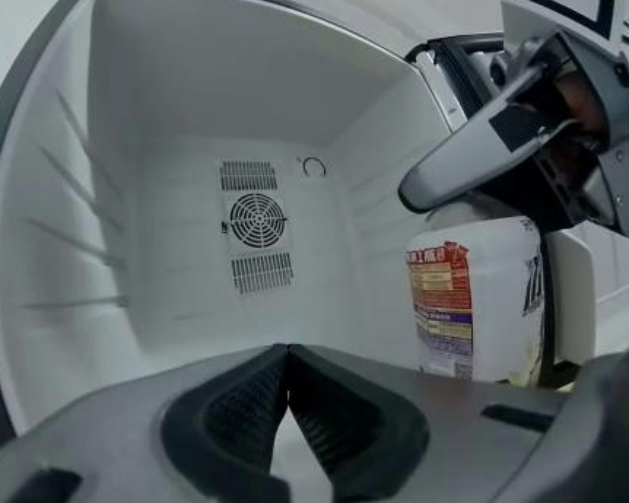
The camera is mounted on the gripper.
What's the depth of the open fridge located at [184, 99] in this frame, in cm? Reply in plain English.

Along the camera's viewing axis, the open fridge located at [184, 99] is 18.4 cm out.

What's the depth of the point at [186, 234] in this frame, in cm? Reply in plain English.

Along the camera's viewing axis, the point at [186, 234] is 22.5 cm out.

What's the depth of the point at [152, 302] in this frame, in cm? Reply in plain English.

Along the camera's viewing axis, the point at [152, 302] is 19.6 cm out.

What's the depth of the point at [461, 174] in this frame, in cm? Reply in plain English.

Along the camera's viewing axis, the point at [461, 174] is 9.0 cm out.

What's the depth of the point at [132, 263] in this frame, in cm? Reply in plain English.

Along the camera's viewing axis, the point at [132, 263] is 18.9 cm out.

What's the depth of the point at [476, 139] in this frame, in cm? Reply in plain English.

Along the camera's viewing axis, the point at [476, 139] is 8.3 cm out.

